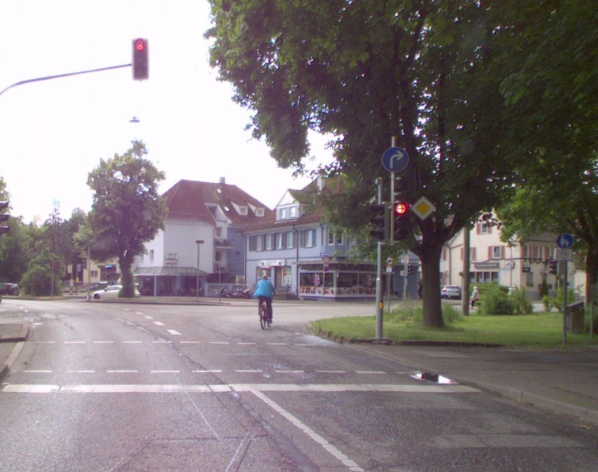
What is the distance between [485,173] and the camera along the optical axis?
52.8 ft

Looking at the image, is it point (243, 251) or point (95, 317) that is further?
point (243, 251)

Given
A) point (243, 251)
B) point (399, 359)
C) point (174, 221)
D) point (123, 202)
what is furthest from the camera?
point (243, 251)

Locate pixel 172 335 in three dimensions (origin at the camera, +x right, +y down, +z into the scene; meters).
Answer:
(-3.38, 2.59, 13.39)

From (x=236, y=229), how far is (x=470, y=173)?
49.2 m

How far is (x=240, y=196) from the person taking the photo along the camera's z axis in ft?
228

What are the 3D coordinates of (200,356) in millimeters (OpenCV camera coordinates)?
(-1953, 2332, 10027)

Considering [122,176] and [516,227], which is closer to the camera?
[516,227]

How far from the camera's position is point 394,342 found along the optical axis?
45.4 feet

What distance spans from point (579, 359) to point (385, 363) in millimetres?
4566

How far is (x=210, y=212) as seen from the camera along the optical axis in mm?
62531

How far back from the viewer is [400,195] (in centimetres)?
1793

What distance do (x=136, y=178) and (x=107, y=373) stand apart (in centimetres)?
3093

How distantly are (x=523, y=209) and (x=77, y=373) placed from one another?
1109 inches

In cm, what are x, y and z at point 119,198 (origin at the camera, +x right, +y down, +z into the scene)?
(-1214, -261, 3374)

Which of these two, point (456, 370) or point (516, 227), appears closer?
point (456, 370)

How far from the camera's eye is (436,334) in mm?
15710

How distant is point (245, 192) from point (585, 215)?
4459 centimetres

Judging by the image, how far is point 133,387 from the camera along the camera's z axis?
685cm

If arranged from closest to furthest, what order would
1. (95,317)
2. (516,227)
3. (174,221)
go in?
1. (95,317)
2. (516,227)
3. (174,221)

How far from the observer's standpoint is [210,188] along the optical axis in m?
67.3

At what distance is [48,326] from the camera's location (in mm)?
15625

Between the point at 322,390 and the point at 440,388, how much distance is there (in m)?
1.83
